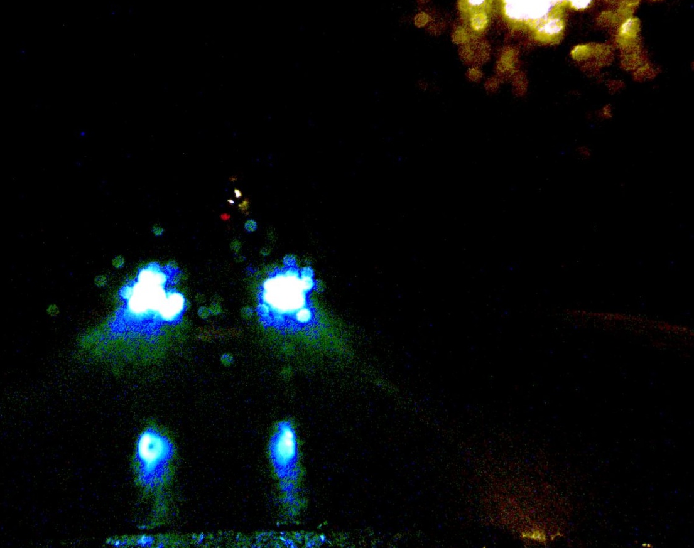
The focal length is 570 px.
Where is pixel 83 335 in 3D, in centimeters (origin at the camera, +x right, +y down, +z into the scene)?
(-403, 100, 833)

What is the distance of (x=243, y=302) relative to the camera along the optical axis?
5.80m

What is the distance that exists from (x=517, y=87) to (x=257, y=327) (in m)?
12.9

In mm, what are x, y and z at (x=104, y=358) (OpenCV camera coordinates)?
(-3074, 1122, 6967)

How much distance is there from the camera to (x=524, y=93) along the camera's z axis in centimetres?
1571

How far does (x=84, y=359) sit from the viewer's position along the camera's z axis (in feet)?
22.8

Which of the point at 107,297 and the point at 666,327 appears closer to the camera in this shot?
the point at 666,327

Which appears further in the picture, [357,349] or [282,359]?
[357,349]

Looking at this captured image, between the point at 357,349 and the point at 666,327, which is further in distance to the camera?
the point at 666,327

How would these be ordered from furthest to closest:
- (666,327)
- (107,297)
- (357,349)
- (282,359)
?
(107,297) > (666,327) > (357,349) > (282,359)

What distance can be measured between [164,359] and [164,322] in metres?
0.38

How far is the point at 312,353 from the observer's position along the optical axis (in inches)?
302

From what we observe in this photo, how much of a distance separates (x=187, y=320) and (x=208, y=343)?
0.31m

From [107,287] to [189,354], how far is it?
1106cm

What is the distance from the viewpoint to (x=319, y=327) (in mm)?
9501

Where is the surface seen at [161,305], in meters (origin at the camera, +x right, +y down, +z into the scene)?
(-1.86, 0.33, 5.61)

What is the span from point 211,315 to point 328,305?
6.64 meters

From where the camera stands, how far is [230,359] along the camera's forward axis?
5.78 metres

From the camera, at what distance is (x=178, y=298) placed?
18.7 ft

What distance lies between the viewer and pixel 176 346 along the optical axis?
5.50 meters

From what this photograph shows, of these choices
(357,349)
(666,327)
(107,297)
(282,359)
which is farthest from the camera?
(107,297)

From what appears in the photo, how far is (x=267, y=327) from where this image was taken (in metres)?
5.90

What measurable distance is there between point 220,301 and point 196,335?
1.38 feet
